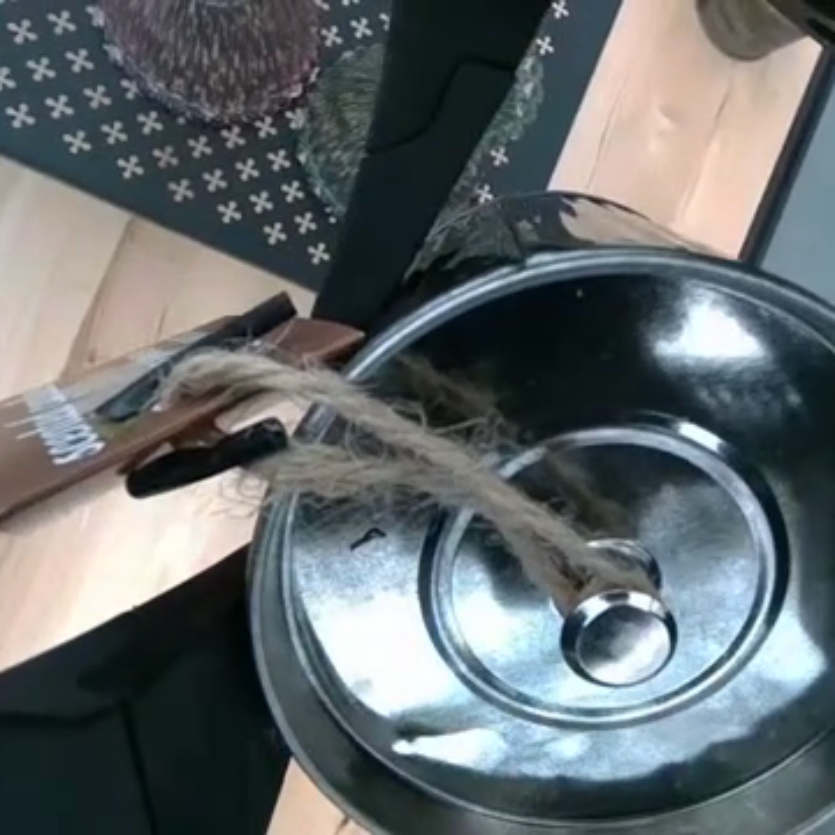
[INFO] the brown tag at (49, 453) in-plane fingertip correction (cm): left: 6; up: 2
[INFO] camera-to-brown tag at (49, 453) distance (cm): 8
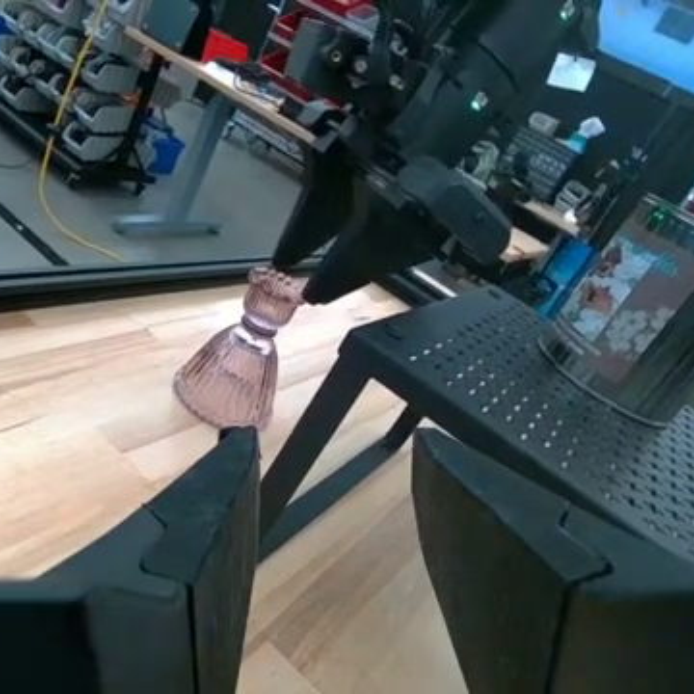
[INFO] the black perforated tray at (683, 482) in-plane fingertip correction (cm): right: 15; down: 8
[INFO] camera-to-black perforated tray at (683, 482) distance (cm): 25
